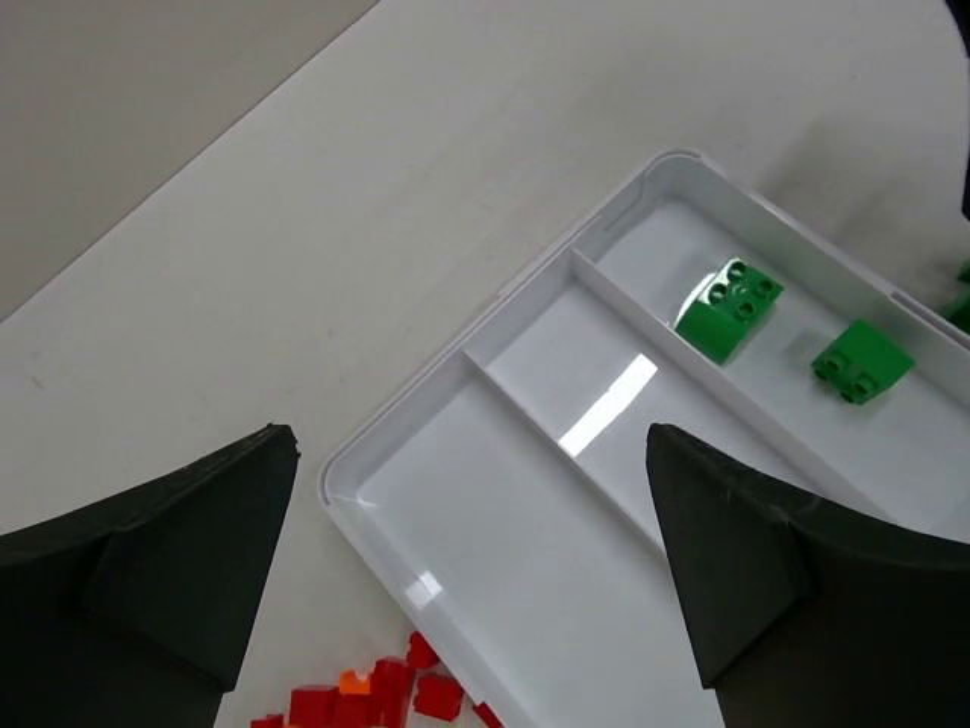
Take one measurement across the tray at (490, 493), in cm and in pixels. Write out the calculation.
Actual size ≈ 26.8 cm
Opposite edges: (441, 654), (889, 285)
Apparent size = √((889 - 441)² + (654 - 285)²) = 580 px
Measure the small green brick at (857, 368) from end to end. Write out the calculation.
Actual size ≈ 3.5 cm
Opposite edges: (837, 389), (888, 338)
Apparent size = √((888 - 837)² + (389 - 338)²) = 72 px
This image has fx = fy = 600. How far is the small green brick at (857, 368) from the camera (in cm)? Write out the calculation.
Distance from the camera = focal length × actual size / apparent size = 600 × 3.5 / 72 = 29.2 cm
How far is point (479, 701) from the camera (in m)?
0.254
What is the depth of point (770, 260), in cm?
32.6
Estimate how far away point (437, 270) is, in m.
0.376
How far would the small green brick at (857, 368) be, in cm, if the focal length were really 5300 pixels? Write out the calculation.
Distance from the camera = focal length × actual size / apparent size = 5300 × 3.5 / 72 = 257.6 cm
